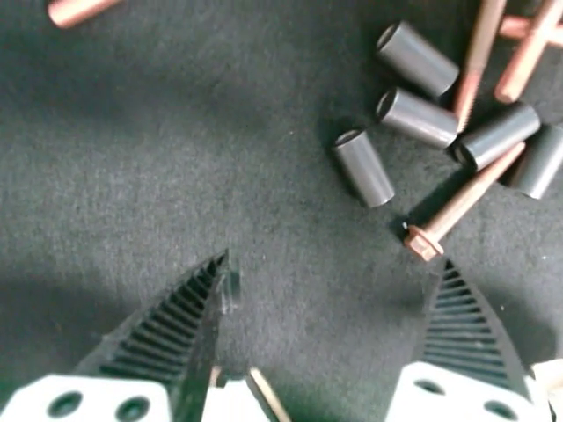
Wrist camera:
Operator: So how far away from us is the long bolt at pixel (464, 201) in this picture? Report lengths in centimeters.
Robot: 18.7
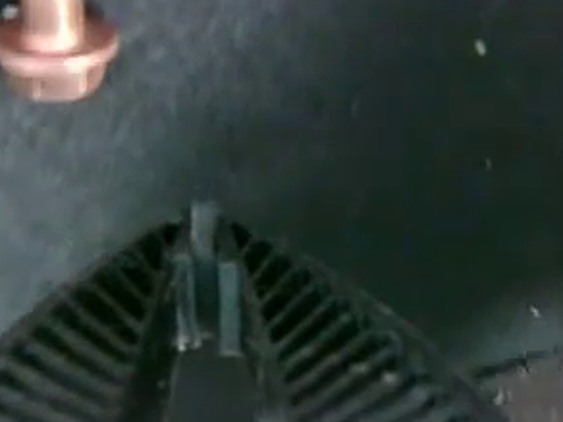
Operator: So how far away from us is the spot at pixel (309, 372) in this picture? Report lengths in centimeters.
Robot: 10.0
